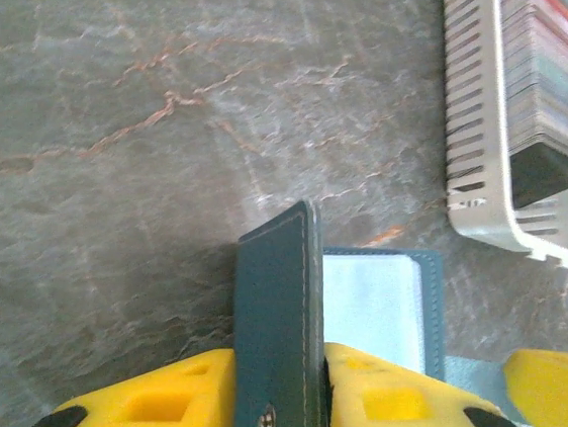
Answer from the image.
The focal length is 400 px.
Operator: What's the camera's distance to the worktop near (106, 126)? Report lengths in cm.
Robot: 13.5
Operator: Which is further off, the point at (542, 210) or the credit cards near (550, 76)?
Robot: point at (542, 210)
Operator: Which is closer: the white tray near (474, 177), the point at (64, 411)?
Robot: point at (64, 411)
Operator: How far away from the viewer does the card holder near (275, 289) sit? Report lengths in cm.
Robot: 10.4
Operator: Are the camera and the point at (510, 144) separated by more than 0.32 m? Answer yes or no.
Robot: no
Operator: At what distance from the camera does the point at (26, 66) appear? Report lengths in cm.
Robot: 12.4
